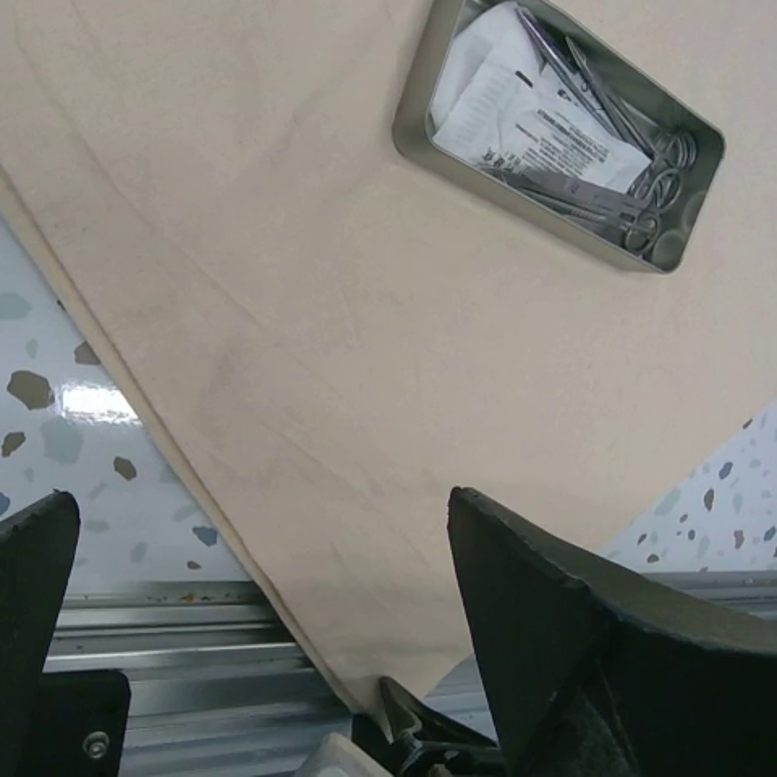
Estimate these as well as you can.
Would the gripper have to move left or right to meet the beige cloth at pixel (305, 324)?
To grasp the beige cloth at pixel (305, 324), the jaws have to slide right.
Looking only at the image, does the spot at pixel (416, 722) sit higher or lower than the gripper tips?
In the image, the spot at pixel (416, 722) appears lower than the gripper tips.
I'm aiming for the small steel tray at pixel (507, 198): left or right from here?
The small steel tray at pixel (507, 198) is positioned to the gripper's right.
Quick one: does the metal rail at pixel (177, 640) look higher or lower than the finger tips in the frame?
In the frame, the metal rail at pixel (177, 640) appears lower than the finger tips.
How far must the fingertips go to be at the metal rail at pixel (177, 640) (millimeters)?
The metal rail at pixel (177, 640) sits 227 millimeters from the gripper's fingertips.
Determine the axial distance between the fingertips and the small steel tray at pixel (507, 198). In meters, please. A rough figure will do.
The along-axis distance from the fingertips to the small steel tray at pixel (507, 198) works out to 0.22 meters.
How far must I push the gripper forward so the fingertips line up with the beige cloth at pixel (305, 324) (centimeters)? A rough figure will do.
The along-axis distance from the fingertips to the beige cloth at pixel (305, 324) works out to 16 centimeters.
